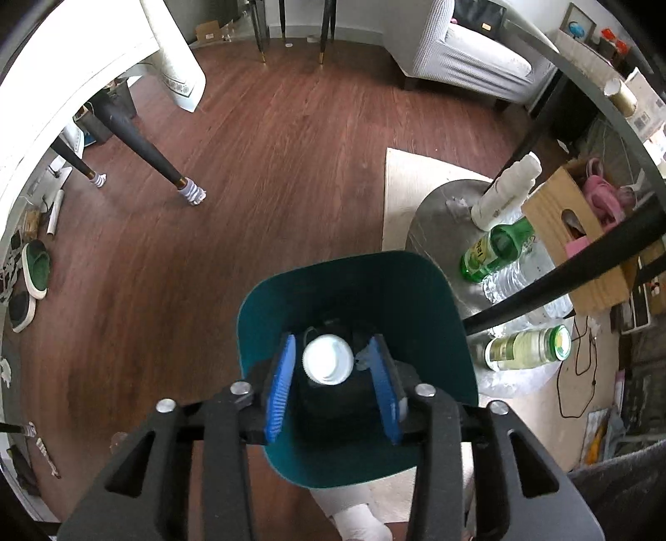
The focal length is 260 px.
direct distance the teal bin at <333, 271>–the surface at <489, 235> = 250 millimeters
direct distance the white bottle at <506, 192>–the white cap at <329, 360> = 432 millimeters
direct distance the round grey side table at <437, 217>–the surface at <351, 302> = 241 millimeters
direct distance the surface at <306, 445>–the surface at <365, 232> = 460 millimeters
